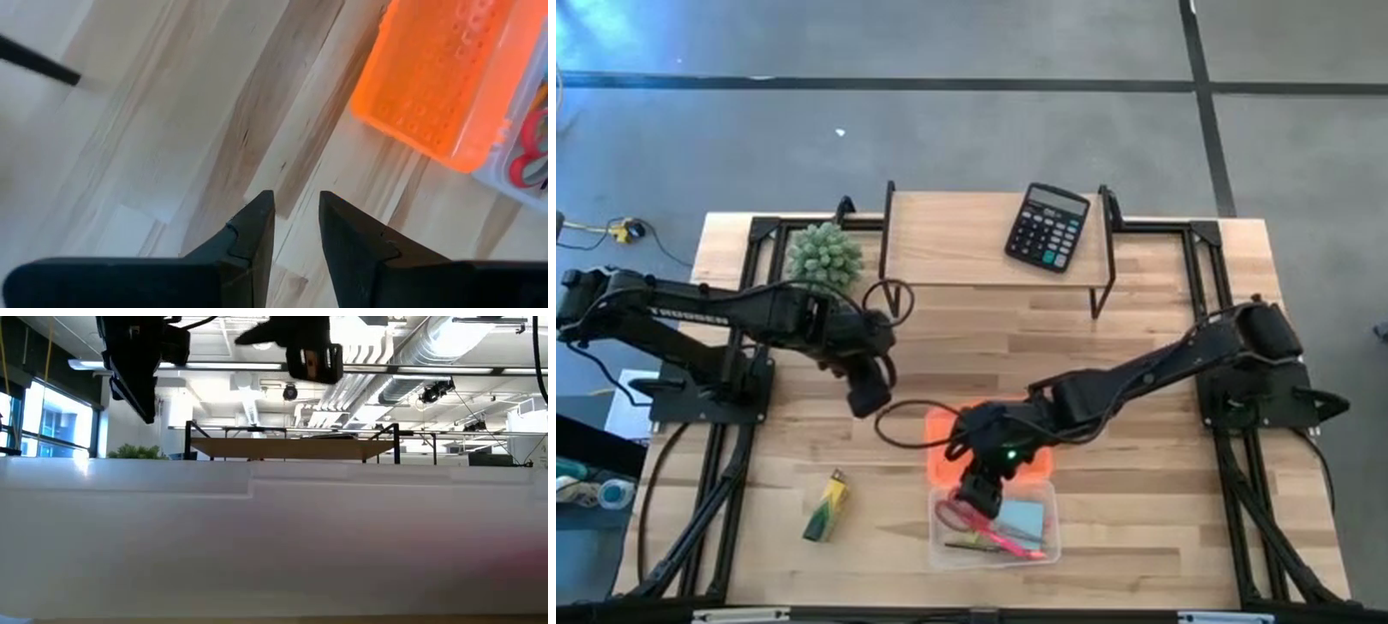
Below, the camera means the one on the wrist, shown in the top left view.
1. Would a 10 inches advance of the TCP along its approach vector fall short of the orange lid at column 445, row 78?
No.
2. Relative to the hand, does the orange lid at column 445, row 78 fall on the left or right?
Right.
